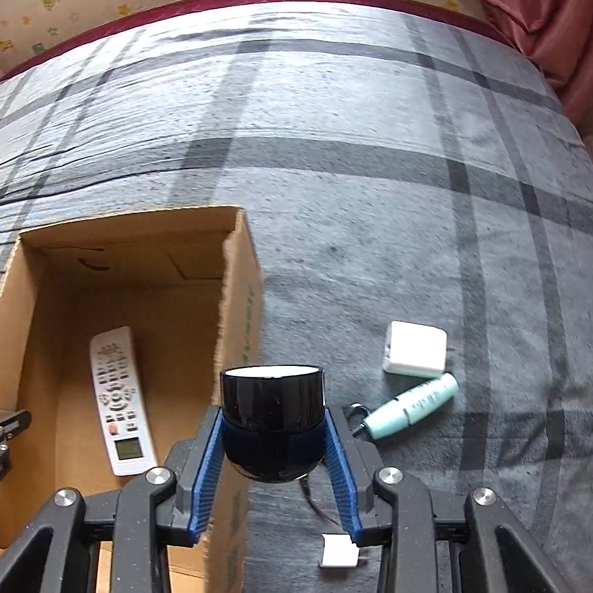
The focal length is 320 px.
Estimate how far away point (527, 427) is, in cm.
23.1
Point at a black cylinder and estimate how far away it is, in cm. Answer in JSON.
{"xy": [273, 406], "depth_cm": 9.3}
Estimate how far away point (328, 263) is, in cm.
29.4
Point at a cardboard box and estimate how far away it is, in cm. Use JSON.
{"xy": [177, 274], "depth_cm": 28.0}
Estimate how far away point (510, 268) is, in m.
0.276
